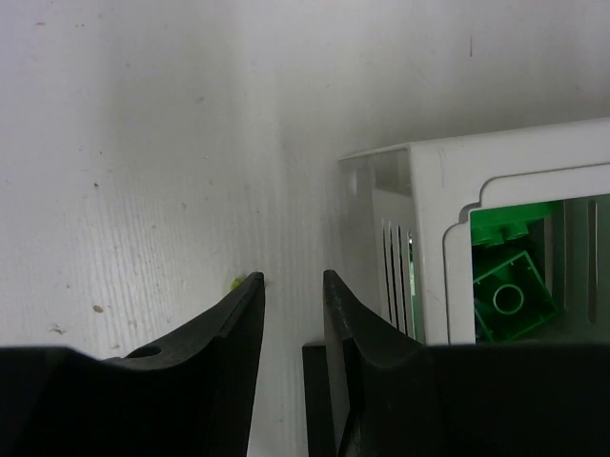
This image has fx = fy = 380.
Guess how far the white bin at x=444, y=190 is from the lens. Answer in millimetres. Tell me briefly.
The white bin at x=444, y=190 sits 81 mm from the camera.

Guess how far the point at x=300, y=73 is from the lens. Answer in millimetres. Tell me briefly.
The point at x=300, y=73 sits 198 mm from the camera.

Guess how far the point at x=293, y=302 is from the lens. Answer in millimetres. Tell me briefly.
The point at x=293, y=302 sits 217 mm from the camera.

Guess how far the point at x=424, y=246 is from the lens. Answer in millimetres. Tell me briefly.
The point at x=424, y=246 sits 83 mm from the camera.

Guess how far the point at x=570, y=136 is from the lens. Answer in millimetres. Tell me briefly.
The point at x=570, y=136 sits 83 mm from the camera.

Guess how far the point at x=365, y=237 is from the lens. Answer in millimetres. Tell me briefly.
The point at x=365, y=237 sits 213 mm from the camera.

